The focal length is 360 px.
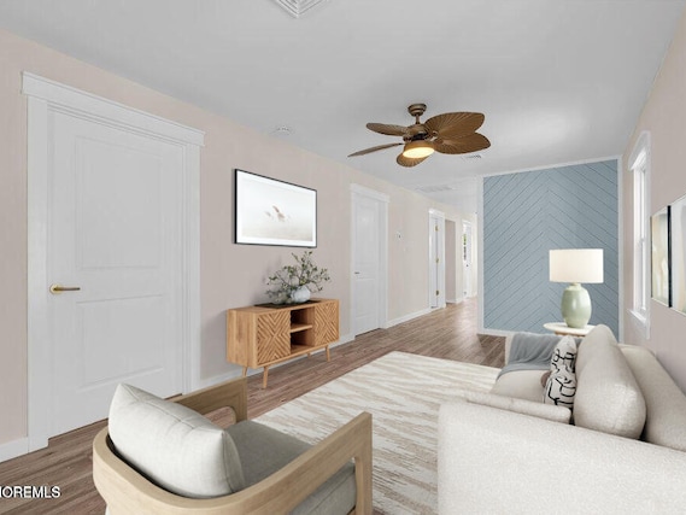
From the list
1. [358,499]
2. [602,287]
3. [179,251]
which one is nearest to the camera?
[358,499]

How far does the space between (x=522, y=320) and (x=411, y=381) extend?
9.17 feet

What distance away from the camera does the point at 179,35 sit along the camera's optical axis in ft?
7.06

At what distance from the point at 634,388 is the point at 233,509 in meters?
1.26

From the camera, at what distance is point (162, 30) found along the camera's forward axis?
6.90 ft

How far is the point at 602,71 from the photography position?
8.74 feet

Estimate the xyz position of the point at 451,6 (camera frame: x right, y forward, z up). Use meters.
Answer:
(0.57, 1.96, 1.34)

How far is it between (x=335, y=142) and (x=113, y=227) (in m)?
2.49

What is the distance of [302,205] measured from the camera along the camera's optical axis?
14.2 ft

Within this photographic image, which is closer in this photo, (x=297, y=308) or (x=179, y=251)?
(x=179, y=251)

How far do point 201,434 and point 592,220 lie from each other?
5.52 m

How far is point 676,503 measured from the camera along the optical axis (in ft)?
3.14

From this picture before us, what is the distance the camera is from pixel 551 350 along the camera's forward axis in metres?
2.79

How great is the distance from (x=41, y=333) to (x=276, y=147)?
274cm

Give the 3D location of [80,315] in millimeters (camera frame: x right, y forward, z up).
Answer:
(-1820, 2417, -400)

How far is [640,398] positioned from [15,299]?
9.96 feet

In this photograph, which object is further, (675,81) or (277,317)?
(277,317)

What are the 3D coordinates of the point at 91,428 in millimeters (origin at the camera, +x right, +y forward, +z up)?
(-1743, 2419, -1182)

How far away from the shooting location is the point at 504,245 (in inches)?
218

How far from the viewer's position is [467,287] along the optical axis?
10.6 metres

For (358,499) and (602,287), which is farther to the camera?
(602,287)

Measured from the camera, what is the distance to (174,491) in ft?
2.98

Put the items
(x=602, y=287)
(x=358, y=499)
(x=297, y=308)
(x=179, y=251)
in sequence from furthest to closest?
(x=602, y=287), (x=297, y=308), (x=179, y=251), (x=358, y=499)
